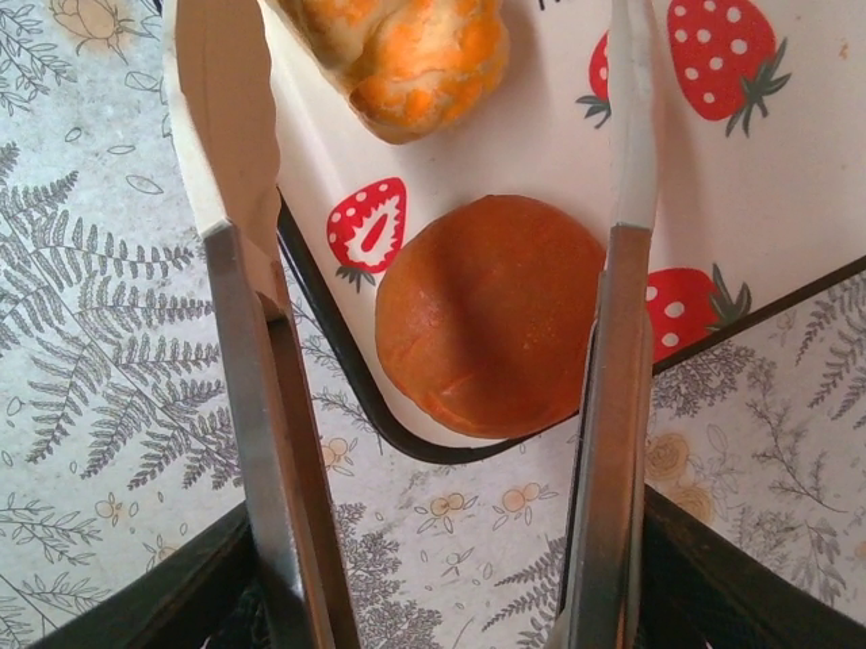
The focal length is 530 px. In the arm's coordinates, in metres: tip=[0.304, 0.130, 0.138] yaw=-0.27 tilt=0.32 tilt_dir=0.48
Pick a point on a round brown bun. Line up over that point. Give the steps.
Round brown bun: pixel (487, 331)
Spot straight below the gripper: (377, 352)
Error right in the image ≈ 0.033 m
Error up in the image ≈ 0.010 m
Image right, in the arm's axes = (cos(yaw), sin(yaw)) = (cos(-0.27), sin(-0.27)) = (0.964, -0.267)
Image up, in the arm's axes = (-sin(yaw), cos(yaw)) = (0.267, 0.964)
Move = error right × image right + error up × image up = 0.033 × (0.964, -0.267) + 0.010 × (0.267, 0.964) = (0.034, 0.001) m
New position = tip + move = (0.304, 0.130) + (0.034, 0.001) = (0.338, 0.131) m
Distance to move = √(0.034² + 0.001²) = 0.034 m
Already lined up (within 0.02 m)? 0.034 ≥ 0.02, so no
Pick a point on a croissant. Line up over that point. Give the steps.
Croissant: pixel (407, 56)
Spot straight below the gripper: (377, 352)
Error right in the image ≈ 0.011 m
Error up in the image ≈ 0.094 m
Image right, in the arm's axes = (cos(yaw), sin(yaw)) = (cos(-0.27), sin(-0.27)) = (0.964, -0.267)
Image up, in the arm's axes = (-sin(yaw), cos(yaw)) = (0.267, 0.964)
Move = error right × image right + error up × image up = 0.011 × (0.964, -0.267) + 0.094 × (0.267, 0.964) = (0.036, 0.088) m
New position = tip + move = (0.304, 0.130) + (0.036, 0.088) = (0.340, 0.218) m
Distance to move = √(0.036² + 0.088²) = 0.095 m
Already lined up (within 0.02 m)? 0.095 ≥ 0.02, so no
